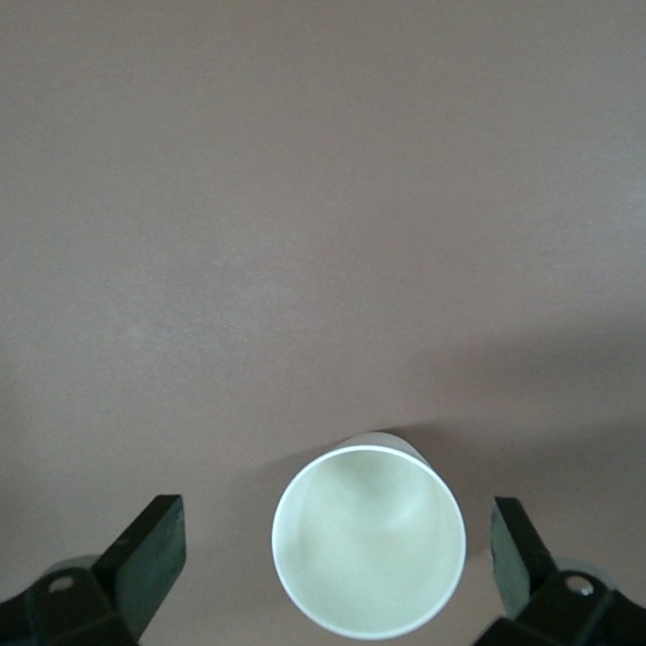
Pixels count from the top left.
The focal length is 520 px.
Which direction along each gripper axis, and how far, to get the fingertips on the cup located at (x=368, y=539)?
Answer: right: 0.4 in, down: 2.4 in and forward: 4.3 in
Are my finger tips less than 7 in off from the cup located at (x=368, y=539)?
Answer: yes
